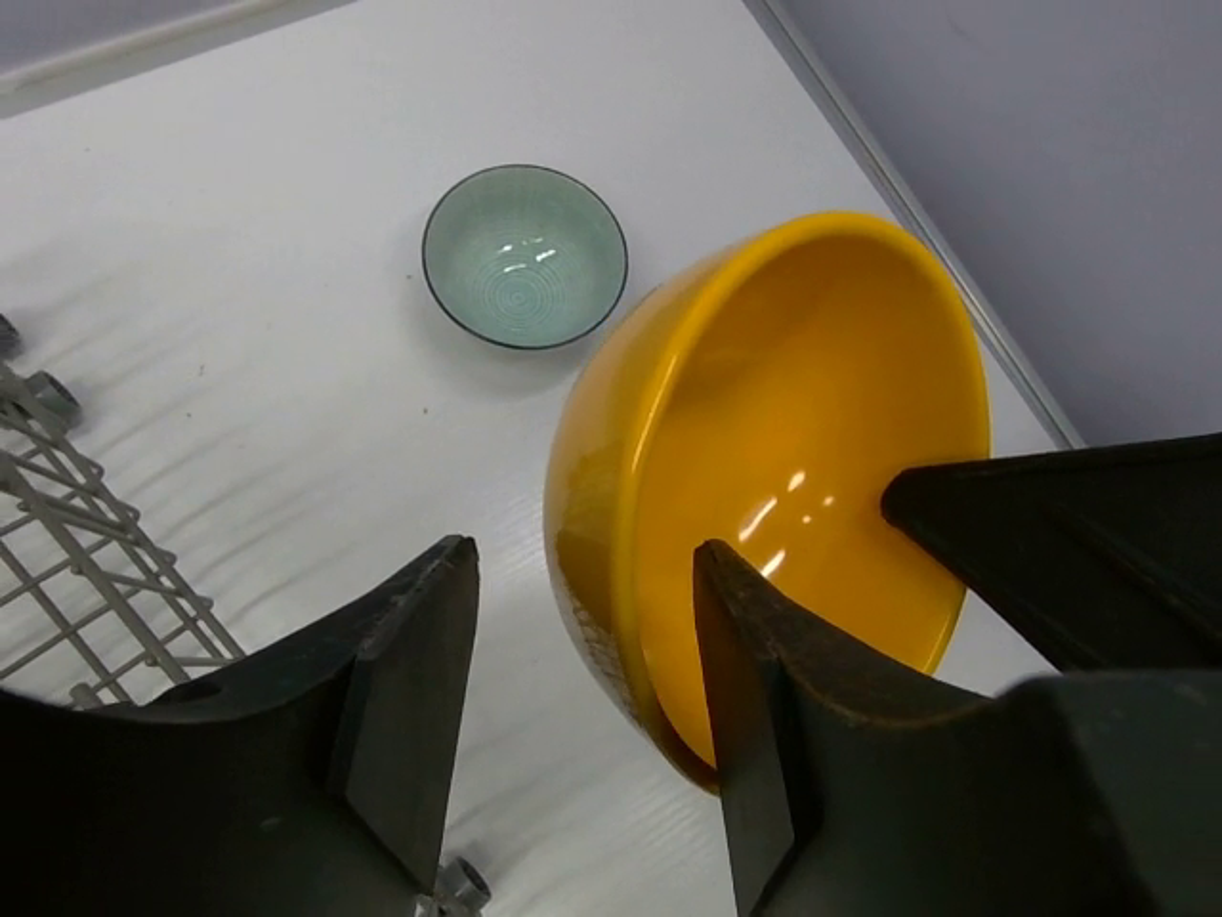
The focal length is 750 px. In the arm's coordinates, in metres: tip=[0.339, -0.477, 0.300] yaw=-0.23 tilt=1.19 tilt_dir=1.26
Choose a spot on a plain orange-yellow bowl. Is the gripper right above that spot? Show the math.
Plain orange-yellow bowl: pixel (749, 411)
Where the gripper would land: (587, 550)
Offset right in the picture ≈ 0.043 m
Offset up in the picture ≈ 0.040 m
Picture right, in the arm's axes = (cos(yaw), sin(yaw)) = (cos(-0.23), sin(-0.23)) = (0.974, -0.228)
Picture up, in the arm's axes = (-sin(yaw), cos(yaw)) = (0.228, 0.974)
Move = offset right * picture right + offset up * picture up = 0.043 * (0.974, -0.228) + 0.040 * (0.228, 0.974) = (0.051, 0.029) m
New position = tip + move = (0.339, -0.477) + (0.051, 0.029) = (0.390, -0.448) m
Distance to move = sqrt(0.051^2 + 0.029^2) = 0.059 m
Lined up (within 0.02 m)? 0.059 >= 0.02, so no
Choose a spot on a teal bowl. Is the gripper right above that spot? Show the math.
Teal bowl: pixel (524, 247)
Where the gripper would land: (587, 550)
Offset right in the picture ≈ -0.001 m
Offset up in the picture ≈ 0.231 m
Picture right, in the arm's axes = (cos(yaw), sin(yaw)) = (cos(-0.23), sin(-0.23)) = (0.974, -0.228)
Picture up, in the arm's axes = (-sin(yaw), cos(yaw)) = (0.228, 0.974)
Move = offset right * picture right + offset up * picture up = -0.001 * (0.974, -0.228) + 0.231 * (0.228, 0.974) = (0.052, 0.225) m
New position = tip + move = (0.339, -0.477) + (0.052, 0.225) = (0.391, -0.252) m
Distance to move = sqrt(0.052^2 + 0.225^2) = 0.231 m
Lined up (within 0.02 m)? 0.231 >= 0.02, so no
